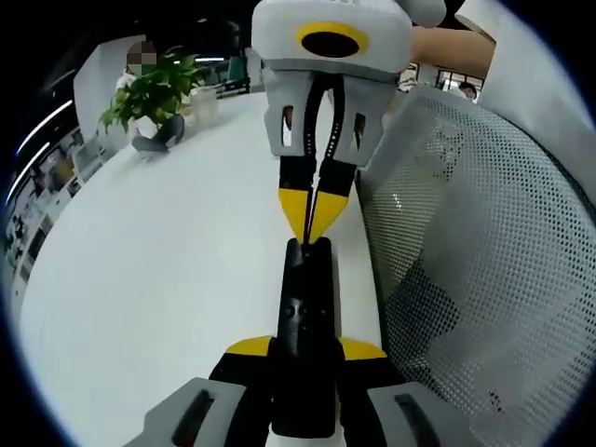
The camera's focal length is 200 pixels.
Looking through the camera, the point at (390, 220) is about 18.9 centimeters away.
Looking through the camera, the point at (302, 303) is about 12.7 centimeters away.
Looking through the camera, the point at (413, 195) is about 16.4 centimeters away.
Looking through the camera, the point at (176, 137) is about 41.0 centimeters away.
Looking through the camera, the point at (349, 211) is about 21.8 centimeters away.
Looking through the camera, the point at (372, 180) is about 23.2 centimeters away.
